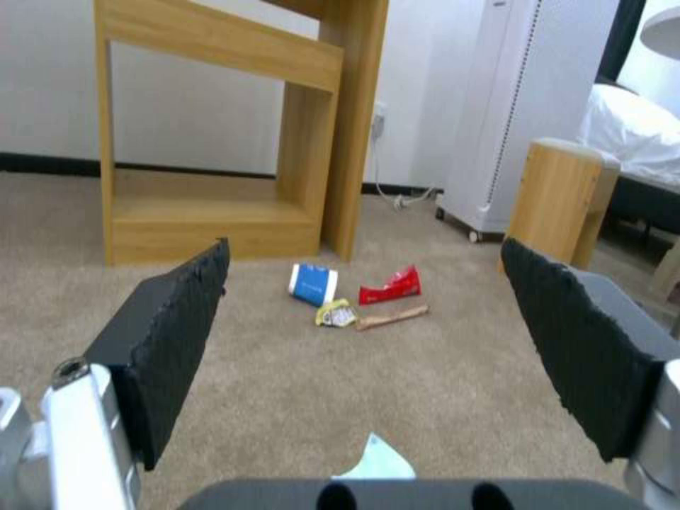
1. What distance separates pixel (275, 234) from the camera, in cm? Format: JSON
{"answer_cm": 108.5}
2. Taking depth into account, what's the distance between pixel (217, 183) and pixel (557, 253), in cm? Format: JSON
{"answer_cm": 123.3}
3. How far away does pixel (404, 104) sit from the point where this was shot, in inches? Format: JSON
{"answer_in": 74.7}
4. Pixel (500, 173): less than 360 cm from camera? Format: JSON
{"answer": true}
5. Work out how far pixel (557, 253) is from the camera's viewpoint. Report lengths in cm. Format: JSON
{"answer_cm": 121.1}
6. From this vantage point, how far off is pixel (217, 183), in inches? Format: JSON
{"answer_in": 48.6}
